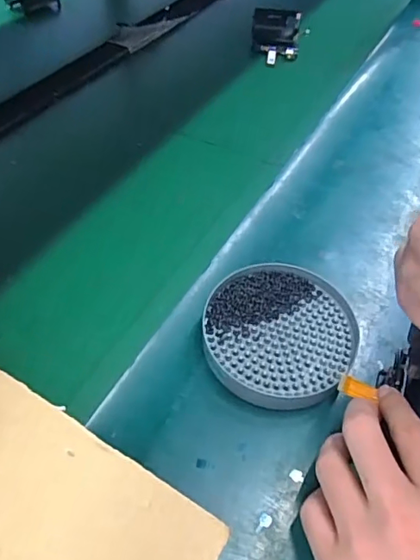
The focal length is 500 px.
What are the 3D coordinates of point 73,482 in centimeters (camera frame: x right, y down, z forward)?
(-6.8, 10.3, 26.6)

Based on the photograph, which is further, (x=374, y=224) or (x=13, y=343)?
(x=374, y=224)

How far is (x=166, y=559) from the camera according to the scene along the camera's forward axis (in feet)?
0.785

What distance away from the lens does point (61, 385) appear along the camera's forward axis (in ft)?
1.196

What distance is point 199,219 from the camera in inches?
18.91

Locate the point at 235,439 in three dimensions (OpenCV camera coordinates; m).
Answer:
(0.018, 0.104, 0.332)

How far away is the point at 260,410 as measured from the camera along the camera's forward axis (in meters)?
0.345

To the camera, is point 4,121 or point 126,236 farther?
point 4,121

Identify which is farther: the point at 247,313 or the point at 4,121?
the point at 4,121

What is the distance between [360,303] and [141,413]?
0.194 metres

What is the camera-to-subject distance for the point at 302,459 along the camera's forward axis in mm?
325

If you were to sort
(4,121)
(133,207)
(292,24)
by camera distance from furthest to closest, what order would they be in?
(292,24) → (4,121) → (133,207)

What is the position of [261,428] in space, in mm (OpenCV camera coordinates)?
(36, 98, 338)

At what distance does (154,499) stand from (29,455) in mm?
72

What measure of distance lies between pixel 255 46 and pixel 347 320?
1.619 ft

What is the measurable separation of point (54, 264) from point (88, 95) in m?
0.285

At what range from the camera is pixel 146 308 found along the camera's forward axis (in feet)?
1.377

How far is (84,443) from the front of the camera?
280 millimetres

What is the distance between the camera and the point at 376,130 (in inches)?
22.06

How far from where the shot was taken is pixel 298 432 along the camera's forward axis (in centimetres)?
33.6

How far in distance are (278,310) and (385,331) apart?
88mm

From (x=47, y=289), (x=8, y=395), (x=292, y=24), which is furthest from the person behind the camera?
(x=292, y=24)

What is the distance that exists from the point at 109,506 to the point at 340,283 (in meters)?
0.253
